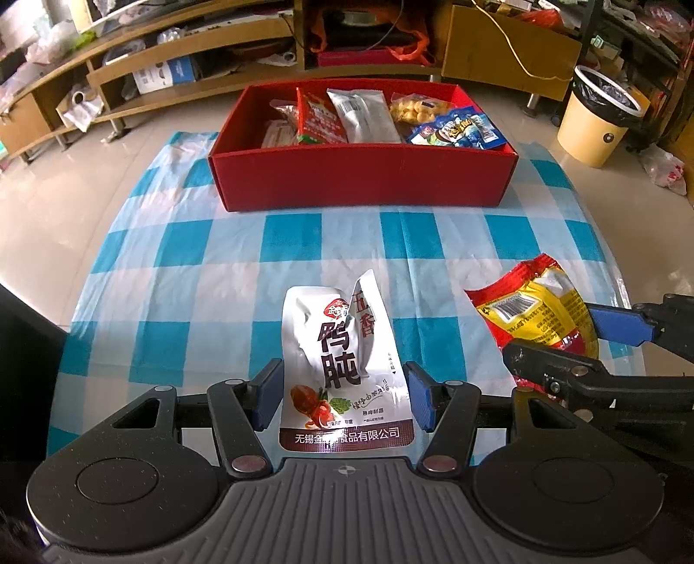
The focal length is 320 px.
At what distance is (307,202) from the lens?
301mm

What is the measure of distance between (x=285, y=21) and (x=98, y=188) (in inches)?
28.53

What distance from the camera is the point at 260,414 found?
102 mm

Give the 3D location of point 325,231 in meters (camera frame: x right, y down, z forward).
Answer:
(-0.019, -0.056, 0.293)

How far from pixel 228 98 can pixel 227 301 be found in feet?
3.288

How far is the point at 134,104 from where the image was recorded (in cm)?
76.9

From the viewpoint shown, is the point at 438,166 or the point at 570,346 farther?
the point at 438,166

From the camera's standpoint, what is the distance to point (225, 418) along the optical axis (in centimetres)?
7.9

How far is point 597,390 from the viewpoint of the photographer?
78 mm

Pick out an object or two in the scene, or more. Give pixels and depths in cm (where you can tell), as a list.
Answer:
- blue-and-white checked cloth (217, 243): 28.6 cm
- white plastic bag (664, 169)
- white snack pouch (343, 352): 14.5 cm
- red box (365, 178): 27.8 cm
- yellow waste bin (599, 126): 64.4 cm
- pale tiled floor (52, 208)

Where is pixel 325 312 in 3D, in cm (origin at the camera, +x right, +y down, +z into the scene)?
(-1.0, 0.9, 15.4)

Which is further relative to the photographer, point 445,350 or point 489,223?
point 489,223

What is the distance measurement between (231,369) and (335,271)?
11.6 centimetres

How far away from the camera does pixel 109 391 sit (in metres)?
0.215

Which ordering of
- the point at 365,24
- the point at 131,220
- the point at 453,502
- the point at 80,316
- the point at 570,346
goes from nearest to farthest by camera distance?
the point at 453,502, the point at 570,346, the point at 80,316, the point at 131,220, the point at 365,24

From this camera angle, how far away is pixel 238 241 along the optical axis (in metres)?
0.287

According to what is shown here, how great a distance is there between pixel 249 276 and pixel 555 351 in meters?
0.233

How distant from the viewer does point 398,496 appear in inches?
2.02
